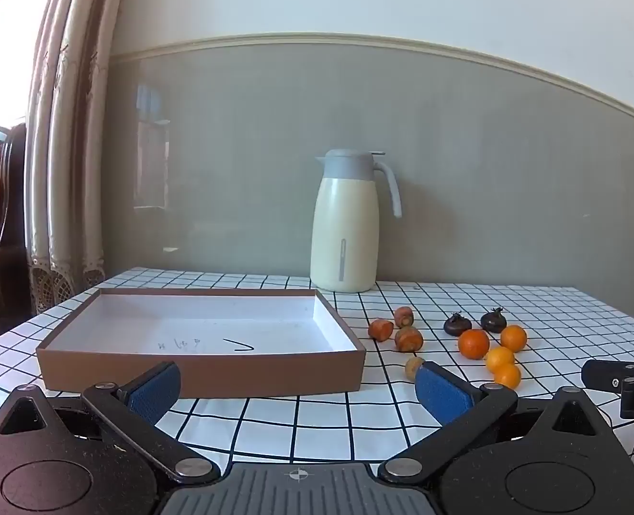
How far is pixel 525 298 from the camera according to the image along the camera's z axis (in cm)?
69.7

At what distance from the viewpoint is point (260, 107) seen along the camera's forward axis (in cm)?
75.7

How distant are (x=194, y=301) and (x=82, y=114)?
1.906 ft

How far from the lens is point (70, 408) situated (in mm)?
74

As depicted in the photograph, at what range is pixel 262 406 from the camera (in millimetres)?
307

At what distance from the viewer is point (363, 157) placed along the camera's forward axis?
65.6 centimetres

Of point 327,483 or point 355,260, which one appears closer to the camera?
point 327,483

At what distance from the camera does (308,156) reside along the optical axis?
77.4cm

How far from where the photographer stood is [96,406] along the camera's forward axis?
0.240 ft

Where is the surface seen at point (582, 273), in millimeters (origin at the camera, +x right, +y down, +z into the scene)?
(747, 32, 804)

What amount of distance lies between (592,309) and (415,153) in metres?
0.538

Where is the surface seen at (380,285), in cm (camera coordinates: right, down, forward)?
(13.5, 5.8, 75.2)

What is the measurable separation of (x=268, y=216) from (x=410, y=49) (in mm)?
526

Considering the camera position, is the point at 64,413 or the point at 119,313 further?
the point at 119,313

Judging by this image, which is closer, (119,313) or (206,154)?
(119,313)

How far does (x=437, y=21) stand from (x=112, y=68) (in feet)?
2.759

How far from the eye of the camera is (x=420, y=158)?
0.770 m
